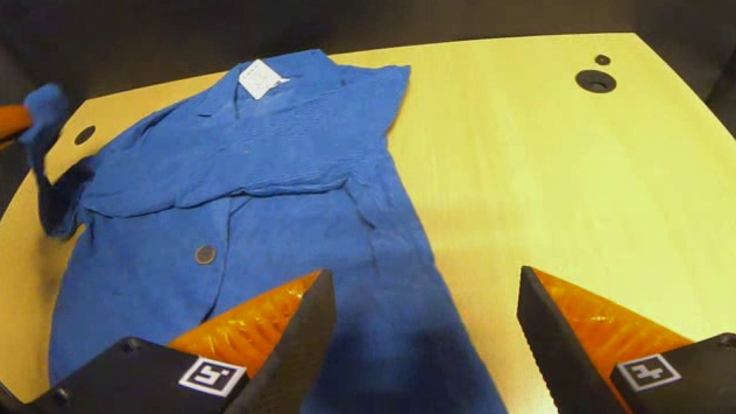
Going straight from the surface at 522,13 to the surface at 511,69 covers 12 cm.
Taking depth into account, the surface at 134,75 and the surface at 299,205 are 55 cm apart.
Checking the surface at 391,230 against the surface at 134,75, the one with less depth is the surface at 391,230.
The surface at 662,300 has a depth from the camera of 21 cm.
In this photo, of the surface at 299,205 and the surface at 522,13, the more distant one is the surface at 522,13.
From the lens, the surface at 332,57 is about 54 cm away.
